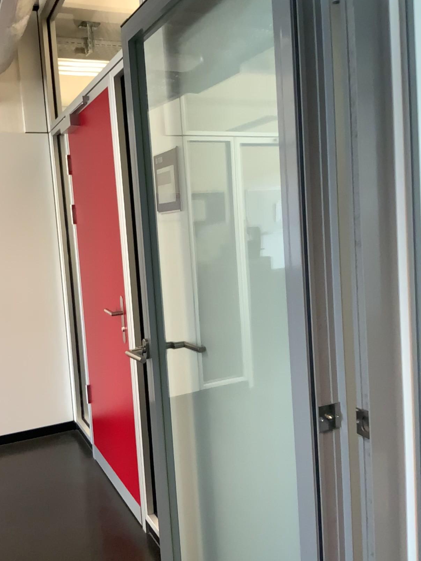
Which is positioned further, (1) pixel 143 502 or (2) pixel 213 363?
(1) pixel 143 502

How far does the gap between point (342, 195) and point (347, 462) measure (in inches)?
21.4

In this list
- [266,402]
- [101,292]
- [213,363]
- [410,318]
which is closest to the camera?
[410,318]

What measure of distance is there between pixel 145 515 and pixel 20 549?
966mm

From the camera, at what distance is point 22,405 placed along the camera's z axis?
394 cm

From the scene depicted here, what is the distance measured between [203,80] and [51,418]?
3090 millimetres

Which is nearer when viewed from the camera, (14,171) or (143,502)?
(143,502)

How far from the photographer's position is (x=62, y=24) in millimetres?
3957

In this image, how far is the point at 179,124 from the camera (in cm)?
183

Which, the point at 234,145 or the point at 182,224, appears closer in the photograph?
the point at 234,145

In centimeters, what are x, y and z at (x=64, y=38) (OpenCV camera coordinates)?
(-104, -173, 398)

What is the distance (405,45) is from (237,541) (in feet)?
4.75

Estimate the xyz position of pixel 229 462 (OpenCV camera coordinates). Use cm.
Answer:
(6, 56, 174)

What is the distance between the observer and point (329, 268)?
1099 millimetres

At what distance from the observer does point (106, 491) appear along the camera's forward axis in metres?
3.08

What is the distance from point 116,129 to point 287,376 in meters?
0.98

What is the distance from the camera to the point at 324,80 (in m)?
1.05

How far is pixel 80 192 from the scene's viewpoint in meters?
3.19

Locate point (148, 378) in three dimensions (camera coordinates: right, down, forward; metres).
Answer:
(-0.20, 0.32, 1.84)

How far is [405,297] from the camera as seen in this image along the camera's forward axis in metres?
1.01

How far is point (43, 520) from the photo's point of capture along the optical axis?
281cm

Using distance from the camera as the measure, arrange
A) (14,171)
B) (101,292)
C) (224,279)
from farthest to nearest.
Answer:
(14,171)
(101,292)
(224,279)

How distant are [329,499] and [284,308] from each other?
0.44m
